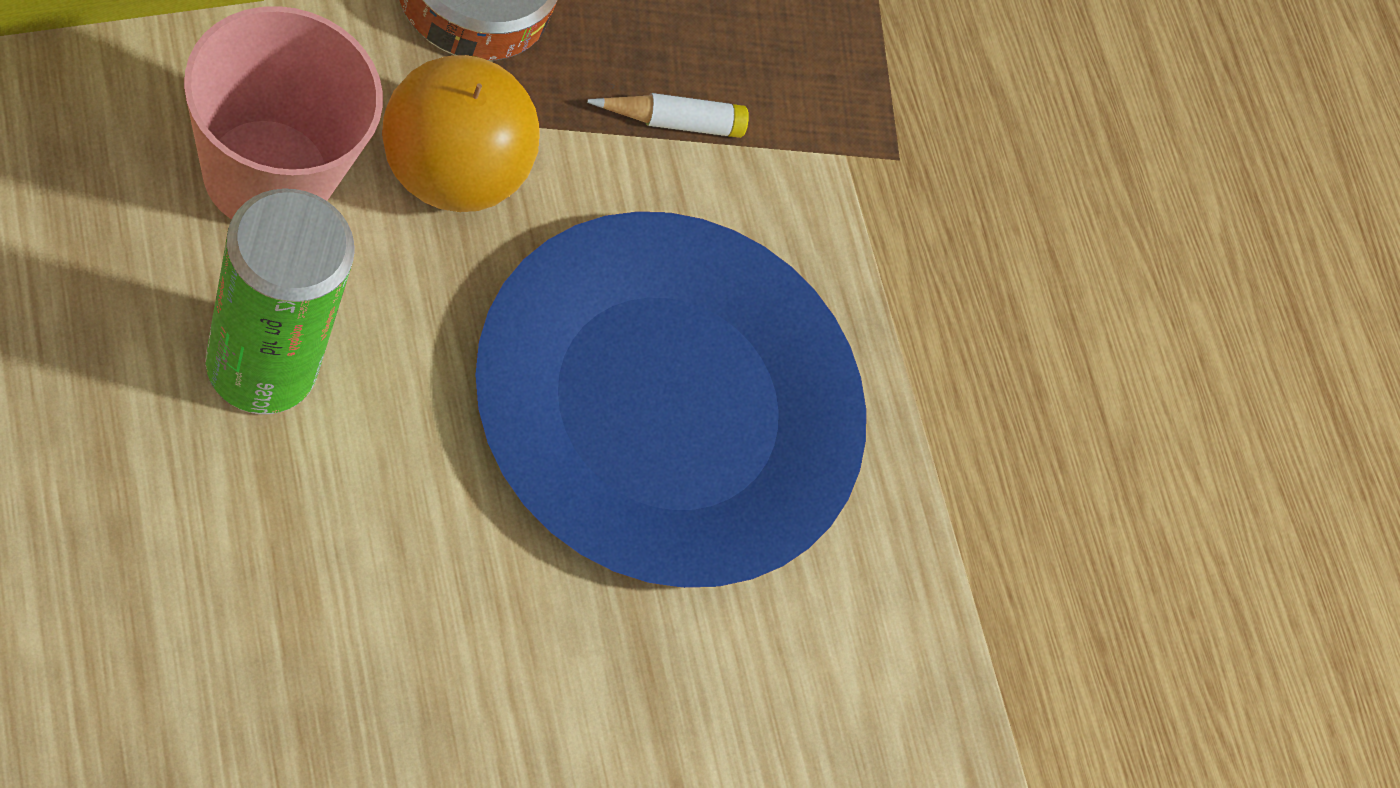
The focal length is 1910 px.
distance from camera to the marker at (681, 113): 103.0 centimeters
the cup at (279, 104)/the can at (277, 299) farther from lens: the cup
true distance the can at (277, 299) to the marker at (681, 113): 30.8 centimeters
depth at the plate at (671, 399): 97.4 centimeters
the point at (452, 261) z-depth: 97.2 centimeters
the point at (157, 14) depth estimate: 97.6 centimeters
